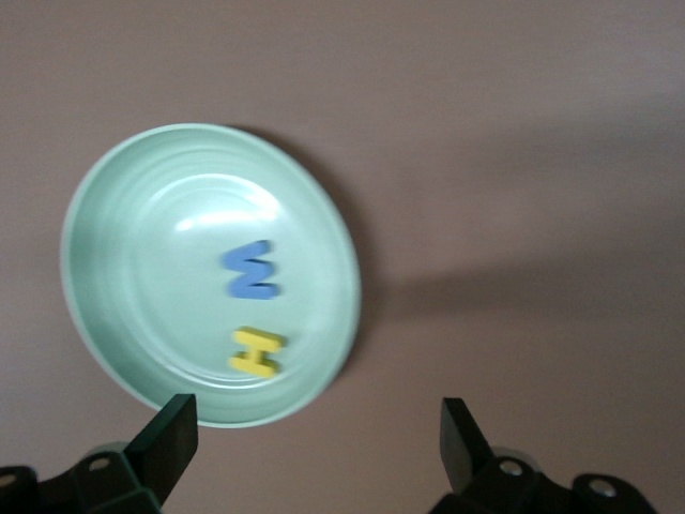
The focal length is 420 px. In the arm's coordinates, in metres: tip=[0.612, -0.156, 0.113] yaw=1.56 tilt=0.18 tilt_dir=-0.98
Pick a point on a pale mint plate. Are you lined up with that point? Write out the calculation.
Pale mint plate: at (200, 236)
Going straight down, the gripper lands at: (350, 336)
Error right in the picture ≈ -0.105 m
Error up in the picture ≈ 0.058 m
Picture right, in the arm's axes = (cos(yaw), sin(yaw)) = (cos(1.56), sin(1.56)) = (0.011, 1.000)
Picture up, in the arm's axes = (-sin(yaw), cos(yaw)) = (-1.000, 0.011)
Move = error right * picture right + error up * picture up = -0.105 * (0.011, 1.000) + 0.058 * (-1.000, 0.011) = (-0.059, -0.104) m
Target = tip + move = (0.612, -0.156) + (-0.059, -0.104) = (0.553, -0.260) m
Length of the move = sqrt((-0.059)^2 + (-0.104)^2) = 0.120 m
Lined up (within 0.02 m)? 0.120 >= 0.02, so no
